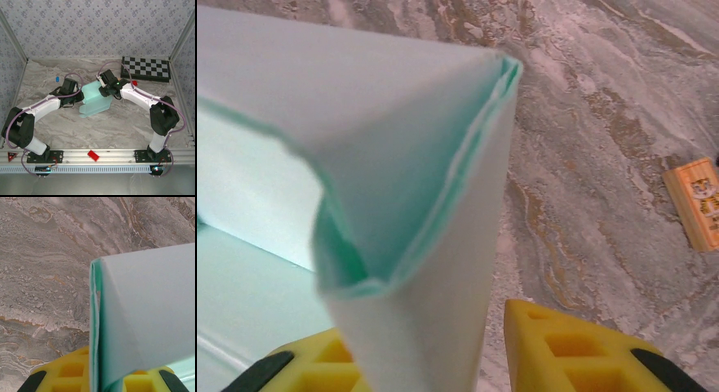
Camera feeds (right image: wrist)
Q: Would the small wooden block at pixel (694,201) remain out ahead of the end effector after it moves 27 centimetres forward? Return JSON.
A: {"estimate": false}
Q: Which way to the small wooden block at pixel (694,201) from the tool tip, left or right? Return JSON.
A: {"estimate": "right"}
